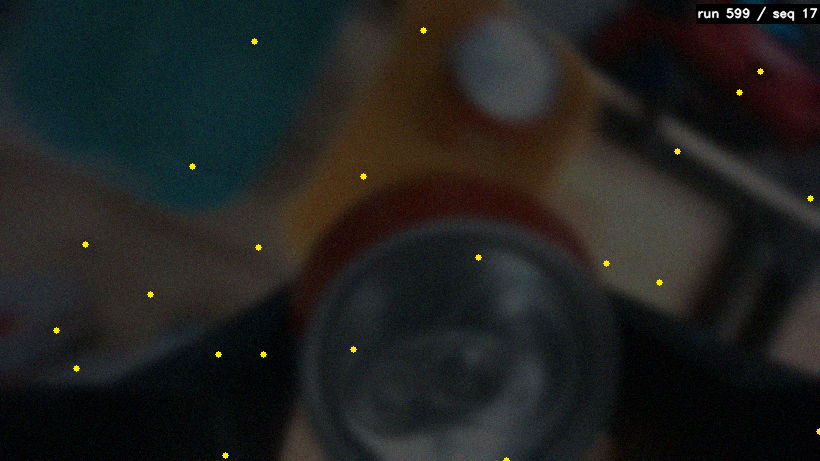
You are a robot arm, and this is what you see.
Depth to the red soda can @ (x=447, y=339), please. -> That's 72 millimetres.
